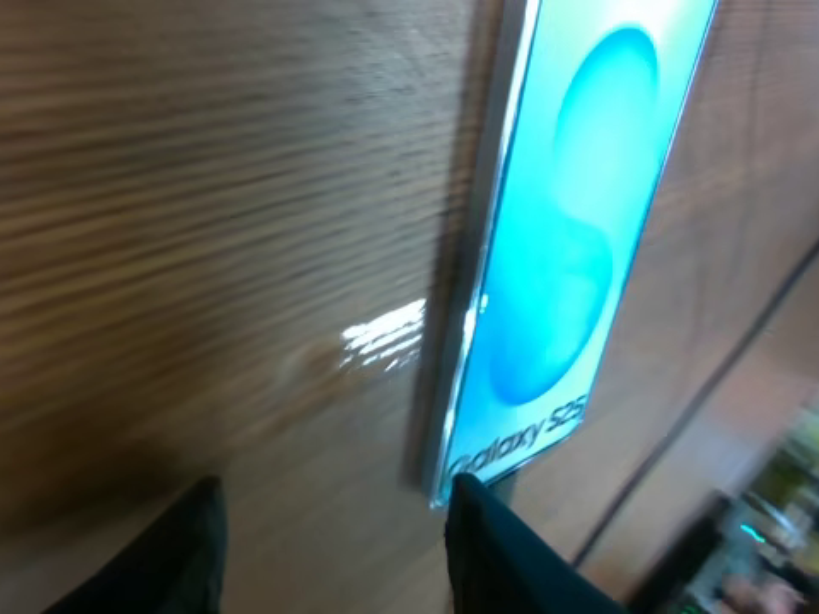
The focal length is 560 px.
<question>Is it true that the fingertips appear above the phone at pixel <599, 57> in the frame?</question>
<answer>no</answer>
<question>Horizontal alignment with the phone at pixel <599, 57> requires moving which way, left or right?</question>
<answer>right</answer>
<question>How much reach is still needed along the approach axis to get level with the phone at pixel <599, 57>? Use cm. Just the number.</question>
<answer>5.0</answer>
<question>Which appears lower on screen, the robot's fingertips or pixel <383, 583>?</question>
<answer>pixel <383, 583></answer>
